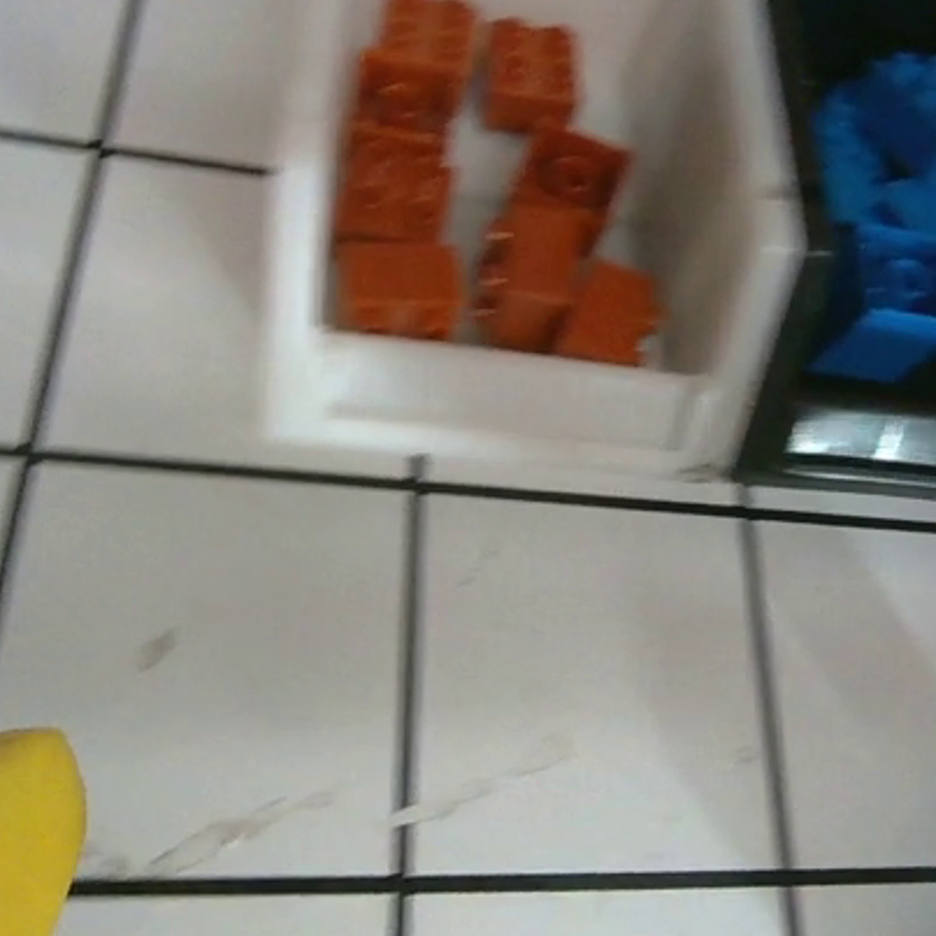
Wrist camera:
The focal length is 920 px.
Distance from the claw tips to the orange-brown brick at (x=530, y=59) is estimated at 26.0 cm.
